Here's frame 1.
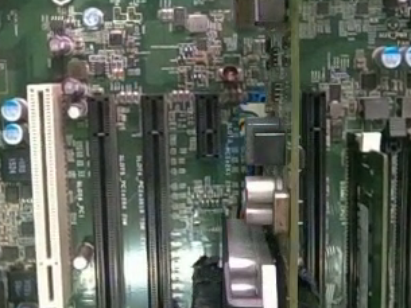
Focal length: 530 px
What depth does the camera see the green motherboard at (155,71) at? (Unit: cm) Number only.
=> 20.7
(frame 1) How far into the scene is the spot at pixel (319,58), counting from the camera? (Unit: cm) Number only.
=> 20.7
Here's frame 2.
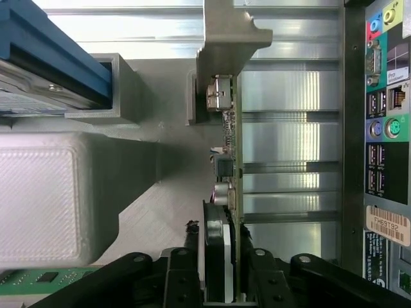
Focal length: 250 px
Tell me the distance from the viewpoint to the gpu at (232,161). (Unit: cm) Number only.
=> 12.0
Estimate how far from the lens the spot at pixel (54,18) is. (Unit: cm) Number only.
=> 19.1
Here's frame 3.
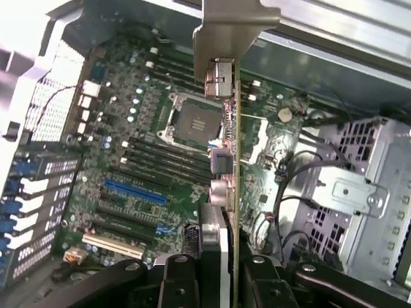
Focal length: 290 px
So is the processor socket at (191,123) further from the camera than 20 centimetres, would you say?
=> Yes.
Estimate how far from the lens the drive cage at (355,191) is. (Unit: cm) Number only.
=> 33.6
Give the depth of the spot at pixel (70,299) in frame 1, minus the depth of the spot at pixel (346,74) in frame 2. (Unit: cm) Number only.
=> 3.9
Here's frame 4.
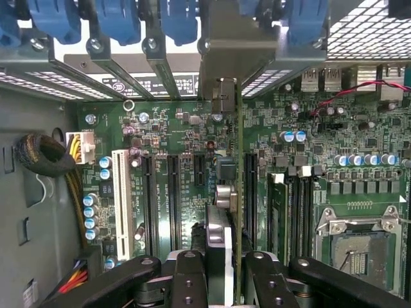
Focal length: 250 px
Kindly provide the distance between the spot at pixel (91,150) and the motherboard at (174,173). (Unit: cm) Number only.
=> 6.5
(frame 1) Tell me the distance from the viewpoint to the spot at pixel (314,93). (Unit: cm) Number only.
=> 20.0
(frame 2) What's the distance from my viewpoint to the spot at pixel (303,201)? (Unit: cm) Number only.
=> 19.9
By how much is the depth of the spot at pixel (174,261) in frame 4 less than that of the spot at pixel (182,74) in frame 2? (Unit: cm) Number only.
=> 8.1
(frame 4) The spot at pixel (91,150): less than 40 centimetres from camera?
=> Yes.
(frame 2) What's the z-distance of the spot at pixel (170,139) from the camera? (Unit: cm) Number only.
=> 18.9
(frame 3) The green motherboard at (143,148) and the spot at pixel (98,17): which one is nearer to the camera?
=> spot at pixel (98,17)
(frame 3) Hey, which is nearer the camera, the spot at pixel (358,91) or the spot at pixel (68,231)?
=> spot at pixel (358,91)
